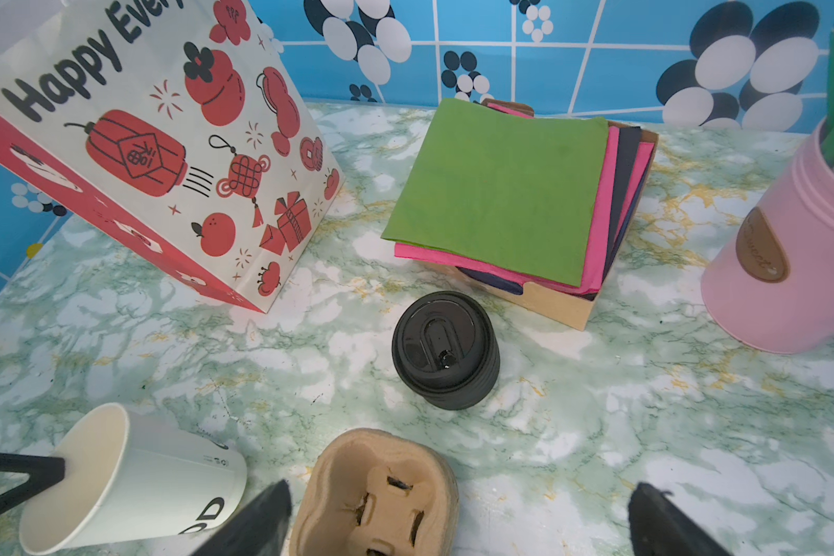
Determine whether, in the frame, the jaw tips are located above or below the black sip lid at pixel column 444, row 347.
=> below
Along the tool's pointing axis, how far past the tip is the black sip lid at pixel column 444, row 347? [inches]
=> roughly 6.9 in
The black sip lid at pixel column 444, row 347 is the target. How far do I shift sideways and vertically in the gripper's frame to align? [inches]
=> 0.3 in left, 2.8 in down
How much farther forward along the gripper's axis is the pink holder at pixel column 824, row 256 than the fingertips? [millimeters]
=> roughly 144 mm
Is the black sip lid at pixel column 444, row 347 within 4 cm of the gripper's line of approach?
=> no
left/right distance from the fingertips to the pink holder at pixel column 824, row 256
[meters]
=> 0.233 m right
